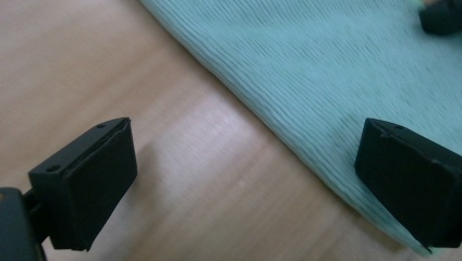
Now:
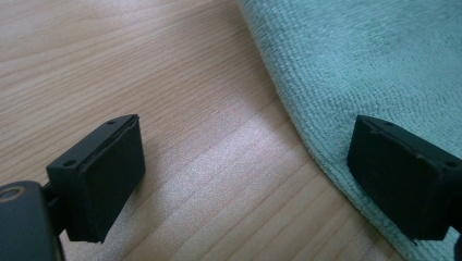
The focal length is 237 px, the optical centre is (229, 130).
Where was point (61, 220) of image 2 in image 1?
on the gripper
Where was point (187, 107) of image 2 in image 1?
[107, 44]
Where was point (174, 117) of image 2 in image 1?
[95, 53]
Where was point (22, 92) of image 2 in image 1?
out of view
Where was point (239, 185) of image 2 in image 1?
[151, 101]
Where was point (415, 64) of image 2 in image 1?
out of view
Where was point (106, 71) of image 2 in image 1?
[29, 18]
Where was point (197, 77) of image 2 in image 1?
[116, 19]
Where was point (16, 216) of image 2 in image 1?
on the gripper
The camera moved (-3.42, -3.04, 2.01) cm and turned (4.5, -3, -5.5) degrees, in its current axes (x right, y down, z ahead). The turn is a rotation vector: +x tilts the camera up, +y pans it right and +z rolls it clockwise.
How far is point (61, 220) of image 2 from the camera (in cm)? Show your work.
In image 1: it moves with the camera, so can't triangulate
Depth ≈ 5.9 cm
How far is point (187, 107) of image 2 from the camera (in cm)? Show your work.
In image 1: (107, 44)
Lens distortion: small
With the camera's turn undone = (107, 44) rotated by (-4.5, 3, 5.5) degrees = (133, 56)
Disparity in x = 133 − 187 = -54 px
Pixels from centre = 133 − 229 = -96 px
Depth = (focal length × move right − pixels from centre × move ahead) ÷ disparity = (237 × (-3.42) − (-96) × 2.01) ÷ (-54) = (-810.54 − (-192.96)) ÷ (-54) = -617.58 ÷ (-54) = 11.4 cm
